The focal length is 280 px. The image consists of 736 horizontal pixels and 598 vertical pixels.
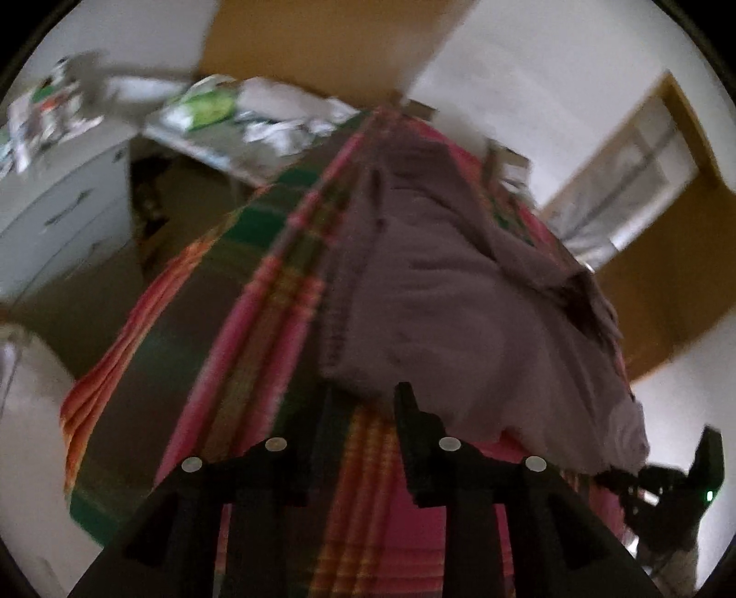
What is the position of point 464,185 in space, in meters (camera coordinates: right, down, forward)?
(0.103, -0.139, 0.265)

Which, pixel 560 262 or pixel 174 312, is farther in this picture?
pixel 560 262

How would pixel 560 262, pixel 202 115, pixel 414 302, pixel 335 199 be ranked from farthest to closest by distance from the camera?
1. pixel 560 262
2. pixel 202 115
3. pixel 335 199
4. pixel 414 302

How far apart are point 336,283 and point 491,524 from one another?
14.6 centimetres

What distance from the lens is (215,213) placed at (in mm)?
952

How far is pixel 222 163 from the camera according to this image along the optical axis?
1.237 feet

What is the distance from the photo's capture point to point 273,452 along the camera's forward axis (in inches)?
2.84

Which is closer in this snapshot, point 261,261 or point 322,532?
point 322,532

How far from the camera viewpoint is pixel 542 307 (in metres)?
0.27

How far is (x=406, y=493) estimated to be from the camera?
0.399 ft

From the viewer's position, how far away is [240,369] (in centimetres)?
12.0

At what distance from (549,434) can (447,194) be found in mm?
250

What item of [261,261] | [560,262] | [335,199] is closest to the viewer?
[261,261]

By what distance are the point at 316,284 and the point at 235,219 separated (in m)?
0.07

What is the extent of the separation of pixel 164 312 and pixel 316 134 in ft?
1.62

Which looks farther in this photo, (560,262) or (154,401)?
(560,262)

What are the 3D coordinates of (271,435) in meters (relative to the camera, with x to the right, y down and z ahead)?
(-0.041, 0.052, 0.111)

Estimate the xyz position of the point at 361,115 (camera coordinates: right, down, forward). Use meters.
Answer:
(-0.009, -0.321, 0.370)

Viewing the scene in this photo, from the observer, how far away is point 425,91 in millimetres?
1058

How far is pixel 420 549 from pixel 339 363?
0.354ft

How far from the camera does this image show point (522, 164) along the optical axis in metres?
1.08

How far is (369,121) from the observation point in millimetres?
367

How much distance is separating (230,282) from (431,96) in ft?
4.85
